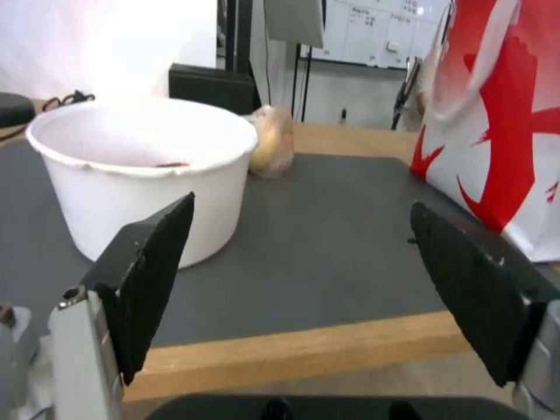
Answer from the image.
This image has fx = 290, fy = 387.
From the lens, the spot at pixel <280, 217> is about 0.404 m away.
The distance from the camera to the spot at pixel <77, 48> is 0.688 m.
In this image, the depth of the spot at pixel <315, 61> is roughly 2.997 m.
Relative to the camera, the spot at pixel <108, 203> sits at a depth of 0.241 m.
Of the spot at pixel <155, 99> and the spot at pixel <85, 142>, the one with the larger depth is the spot at pixel <155, 99>.
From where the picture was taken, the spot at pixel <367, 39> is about 2.939 m away.
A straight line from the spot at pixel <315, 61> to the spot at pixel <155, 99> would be 2.855 m long.
